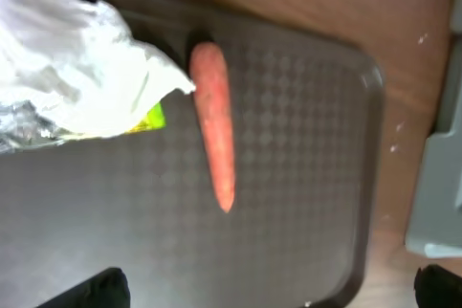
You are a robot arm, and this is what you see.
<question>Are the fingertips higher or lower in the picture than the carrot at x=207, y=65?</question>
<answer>In the picture, the fingertips appear lower than the carrot at x=207, y=65.</answer>
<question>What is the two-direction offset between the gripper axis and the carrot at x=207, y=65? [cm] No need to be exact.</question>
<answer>Go 4 cm left and 4 cm up.</answer>
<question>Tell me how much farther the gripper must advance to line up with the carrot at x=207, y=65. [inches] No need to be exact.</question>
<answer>About 6 in along the axis.</answer>
